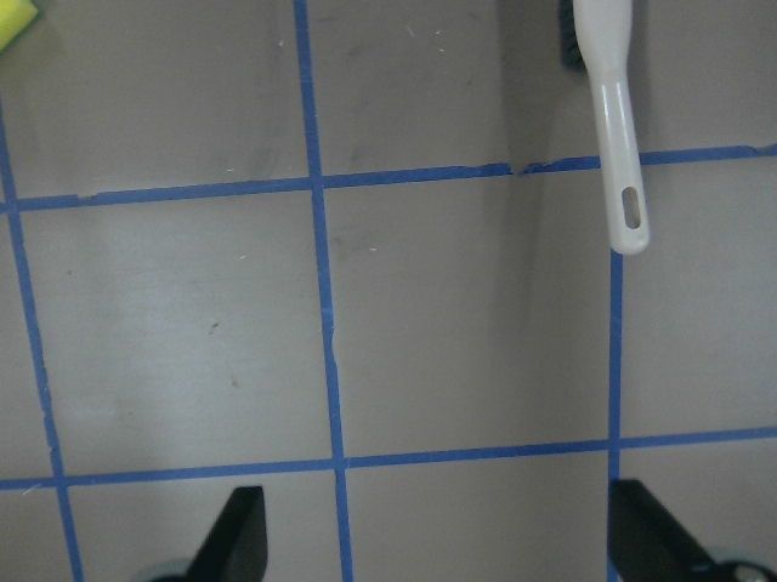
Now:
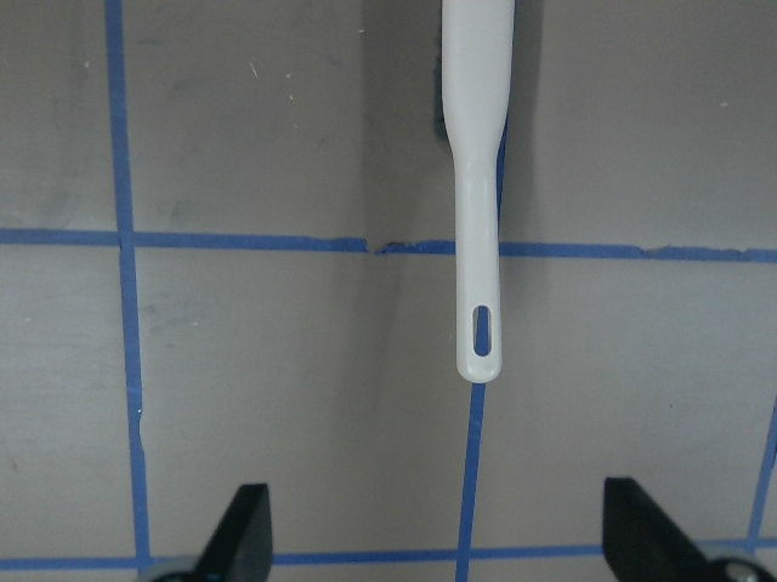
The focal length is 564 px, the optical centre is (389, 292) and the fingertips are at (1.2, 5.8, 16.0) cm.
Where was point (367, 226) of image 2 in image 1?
[510, 151]
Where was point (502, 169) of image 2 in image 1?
[630, 77]
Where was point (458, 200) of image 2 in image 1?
[597, 107]
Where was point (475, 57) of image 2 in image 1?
out of view
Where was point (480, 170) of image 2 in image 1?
[613, 75]
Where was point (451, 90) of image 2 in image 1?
[581, 12]
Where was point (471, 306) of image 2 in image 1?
[619, 188]
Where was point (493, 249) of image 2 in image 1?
[632, 140]
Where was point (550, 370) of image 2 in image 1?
[680, 263]
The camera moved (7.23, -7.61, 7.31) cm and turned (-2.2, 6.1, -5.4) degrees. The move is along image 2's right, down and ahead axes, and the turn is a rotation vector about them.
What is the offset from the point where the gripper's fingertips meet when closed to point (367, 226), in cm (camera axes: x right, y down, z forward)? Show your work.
In image 1: (510, 151)
Lens distortion: small
With the camera's turn undone = (510, 151) rotated by (2.2, -6.1, 5.4) degrees = (463, 140)
Shift in x = 463 - 367 = 96 px
Pixels from centre = 463 - 389 = 74 px
Depth = (focal length * move right - pixels from centre * move ahead) / shift = (564 * 7.23 - 74 * 7.31) / 96 = (4077.72 - 540.94) / 96 = 3536.78 / 96 = 36.8 cm
Right of the camera = (x - centre x) * depth / focal length = (367 - 389) * 36.8 / 564 = -1.4 cm
Down from the camera = (y - centre y) * depth / focal length = (226 - 292) * 36.8 / 564 = -4.3 cm
Offset = (right, down, depth) - fingertips = (-1.4, -4.3, 36.8) - (1.2, 5.8, 16.0) = (-2.6, -10.1, 20.8) cm
If I closed now, would that point be between the fingertips? no
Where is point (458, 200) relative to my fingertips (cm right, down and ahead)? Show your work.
In image 1: (597, 107)
Lens distortion: small
With the camera's turn undone = (597, 107) rotated by (2.2, -6.1, 5.4) degrees = (550, 107)
Shift in y = 107 - 200 = -93 px
Pixels from centre = 107 - 292 = -185 px
Depth = (focal length * move down - pixels from centre * move ahead) / shift = (564 * (-7.61) - (-185) * 7.31) / (-93) = (-4292.04 - (-1352.35)) / (-93) = -2939.69 / (-93) = 31.6 cm
Right of the camera = (x - centre x) * depth / focal length = (458 - 389) * 31.6 / 564 = 3.9 cm
Down from the camera = (y - centre y) * depth / focal length = (200 - 292) * 31.6 / 564 = -5.2 cm
Offset = (right, down, depth) - fingertips = (3.9, -5.2, 31.6) - (1.2, 5.8, 16.0) = (2.7, -11.0, 15.6) cm
If I closed now, would that point be between the fingertips? no
